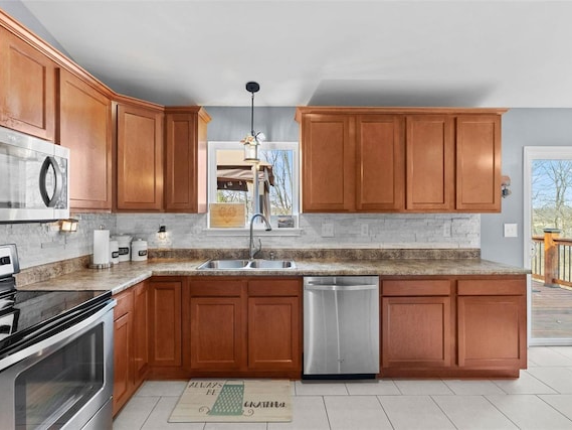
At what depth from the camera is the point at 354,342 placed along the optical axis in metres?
2.70

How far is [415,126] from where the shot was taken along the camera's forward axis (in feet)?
10.1

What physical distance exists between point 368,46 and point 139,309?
8.25ft

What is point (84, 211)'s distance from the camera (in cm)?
241

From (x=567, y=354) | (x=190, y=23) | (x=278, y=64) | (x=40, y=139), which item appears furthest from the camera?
(x=567, y=354)

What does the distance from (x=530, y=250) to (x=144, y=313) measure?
143 inches

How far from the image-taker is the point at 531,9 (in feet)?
7.01

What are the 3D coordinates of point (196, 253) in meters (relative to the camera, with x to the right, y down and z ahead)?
(-0.87, 0.37, 3.39)

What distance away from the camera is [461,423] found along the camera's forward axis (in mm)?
2214

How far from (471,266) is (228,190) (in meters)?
2.33

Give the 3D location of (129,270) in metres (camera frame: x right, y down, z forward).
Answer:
(-1.23, 0.43, 2.72)

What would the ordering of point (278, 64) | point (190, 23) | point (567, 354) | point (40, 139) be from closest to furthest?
point (40, 139) < point (190, 23) < point (278, 64) < point (567, 354)

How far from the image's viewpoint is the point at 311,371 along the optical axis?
270 centimetres

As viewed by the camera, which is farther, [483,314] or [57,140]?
[483,314]

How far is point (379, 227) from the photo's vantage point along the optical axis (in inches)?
135

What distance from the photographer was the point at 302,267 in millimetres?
2851

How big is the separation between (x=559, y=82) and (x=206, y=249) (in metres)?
3.48

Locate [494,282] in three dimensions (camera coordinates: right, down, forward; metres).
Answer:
(1.65, 0.53, 2.73)

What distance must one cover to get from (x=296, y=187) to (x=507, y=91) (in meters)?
2.12

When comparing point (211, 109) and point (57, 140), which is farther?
point (211, 109)

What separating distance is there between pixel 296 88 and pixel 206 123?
3.15ft

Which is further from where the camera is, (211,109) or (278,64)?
(211,109)

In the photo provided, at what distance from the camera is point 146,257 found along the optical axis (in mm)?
3274
